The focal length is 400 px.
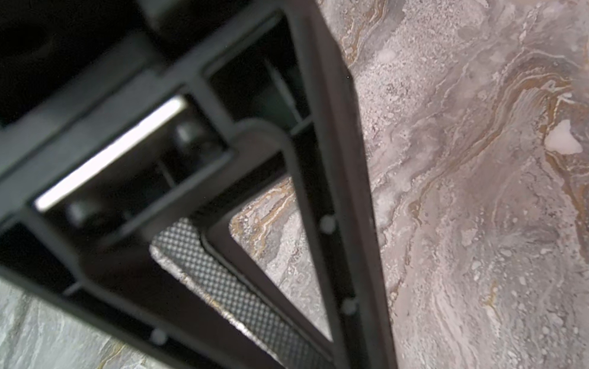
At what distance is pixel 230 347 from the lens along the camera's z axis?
0.263 ft

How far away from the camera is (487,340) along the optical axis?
18.2 cm

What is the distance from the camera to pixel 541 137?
0.214m

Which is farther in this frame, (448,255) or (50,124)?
(448,255)

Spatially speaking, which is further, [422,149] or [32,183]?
[422,149]

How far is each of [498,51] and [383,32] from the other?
81 millimetres

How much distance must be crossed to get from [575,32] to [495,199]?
0.117 meters

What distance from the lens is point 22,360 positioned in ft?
0.928

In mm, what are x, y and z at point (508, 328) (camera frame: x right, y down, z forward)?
(106, 67, 180)

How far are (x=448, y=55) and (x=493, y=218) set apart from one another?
0.111 m

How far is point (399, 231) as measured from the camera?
0.222 metres

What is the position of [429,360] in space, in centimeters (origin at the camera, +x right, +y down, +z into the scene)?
(6.9, 8.3, 18.8)

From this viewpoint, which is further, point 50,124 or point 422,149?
point 422,149

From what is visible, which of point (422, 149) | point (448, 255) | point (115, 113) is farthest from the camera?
point (422, 149)

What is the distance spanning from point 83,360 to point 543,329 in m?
0.270

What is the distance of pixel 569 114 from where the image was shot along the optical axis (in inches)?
8.39

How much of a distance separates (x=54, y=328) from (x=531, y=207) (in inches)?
12.11

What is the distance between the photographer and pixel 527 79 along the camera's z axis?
232mm

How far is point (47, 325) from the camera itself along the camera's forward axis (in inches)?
11.32

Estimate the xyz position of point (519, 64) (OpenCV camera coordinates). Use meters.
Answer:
(0.142, -0.069, 0.238)

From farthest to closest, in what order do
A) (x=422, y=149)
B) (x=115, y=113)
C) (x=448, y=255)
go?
(x=422, y=149) > (x=448, y=255) > (x=115, y=113)

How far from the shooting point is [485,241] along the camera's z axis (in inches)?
7.96

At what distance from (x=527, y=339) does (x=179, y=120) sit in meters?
0.189
